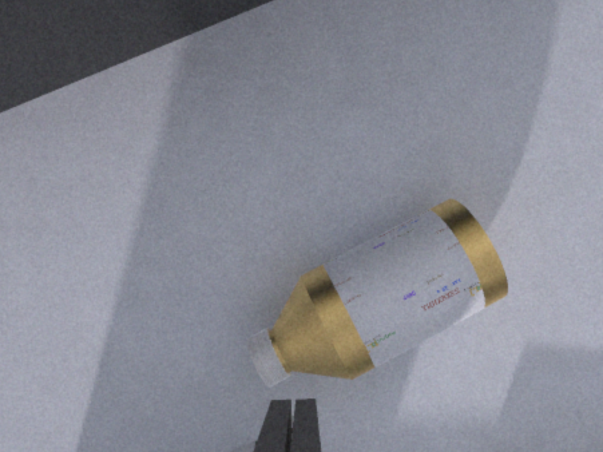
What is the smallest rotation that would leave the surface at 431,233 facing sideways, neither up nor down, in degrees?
42
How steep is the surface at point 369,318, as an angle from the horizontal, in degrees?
2
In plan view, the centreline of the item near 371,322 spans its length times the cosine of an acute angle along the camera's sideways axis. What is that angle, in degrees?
27
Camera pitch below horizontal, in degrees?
86
